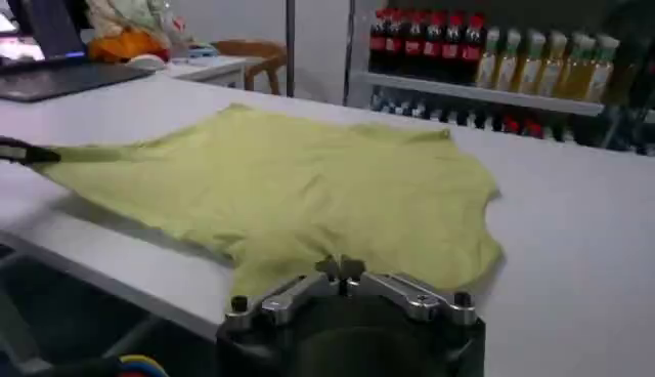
The 3D distance between the point at 214,324 and the point at 118,27 comes to 120.5cm.
From the lens, the point at 625,119 is about 108.2cm away.
The actual distance between the point at 167,233 and the point at 280,78 is close to 206.4cm.
The point at 214,324 and the point at 118,27 differ in depth, and the closer of them is the point at 214,324.
Behind the point at 42,322, at a greater camera distance, sits the point at 280,78, by 112.6cm.
The camera is separated from the point at 565,258 by 33.9cm.
The distance from the camera to the point at 167,233 is 33.7cm.
